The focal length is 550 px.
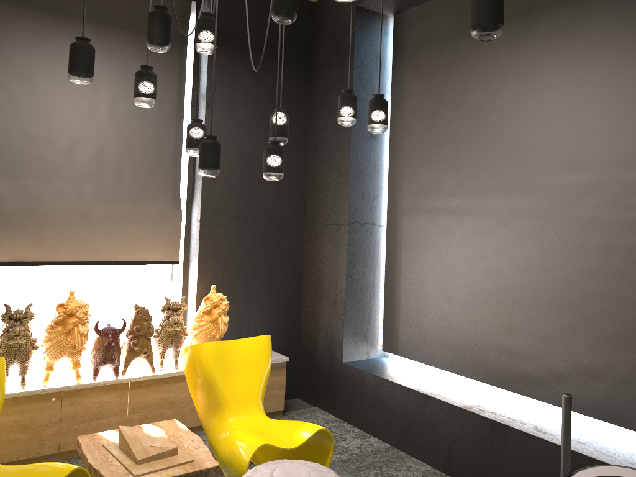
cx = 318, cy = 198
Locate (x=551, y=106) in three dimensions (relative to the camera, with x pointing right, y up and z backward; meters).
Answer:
(1.61, 0.64, -3.79)

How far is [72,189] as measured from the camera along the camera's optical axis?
4.42 meters

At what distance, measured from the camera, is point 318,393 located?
509 centimetres

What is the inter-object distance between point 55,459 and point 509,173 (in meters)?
3.79

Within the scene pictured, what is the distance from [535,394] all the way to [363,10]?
3.47 meters

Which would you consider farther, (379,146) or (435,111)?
(379,146)

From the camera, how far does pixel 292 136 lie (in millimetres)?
5371

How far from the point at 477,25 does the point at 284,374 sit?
18.8 meters

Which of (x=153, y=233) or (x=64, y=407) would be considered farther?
(x=153, y=233)

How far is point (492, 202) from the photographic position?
4.15 m

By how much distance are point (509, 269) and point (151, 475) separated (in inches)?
106

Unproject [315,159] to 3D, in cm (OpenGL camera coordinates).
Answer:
(-3, 38, -536)

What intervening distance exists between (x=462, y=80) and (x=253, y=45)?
196 cm

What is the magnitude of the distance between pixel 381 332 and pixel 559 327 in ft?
5.92

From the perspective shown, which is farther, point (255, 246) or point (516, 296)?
point (255, 246)

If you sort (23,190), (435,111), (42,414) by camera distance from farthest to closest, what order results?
(435,111) > (23,190) > (42,414)

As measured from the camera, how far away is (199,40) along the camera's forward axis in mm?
3173

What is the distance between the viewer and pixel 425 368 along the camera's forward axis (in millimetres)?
4736

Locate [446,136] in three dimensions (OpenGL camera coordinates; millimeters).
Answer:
(1069, 517, -4555)

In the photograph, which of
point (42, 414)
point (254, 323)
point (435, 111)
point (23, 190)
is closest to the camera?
point (42, 414)

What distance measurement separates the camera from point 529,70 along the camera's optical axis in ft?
13.0

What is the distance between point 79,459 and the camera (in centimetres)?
382

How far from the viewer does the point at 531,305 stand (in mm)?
3826
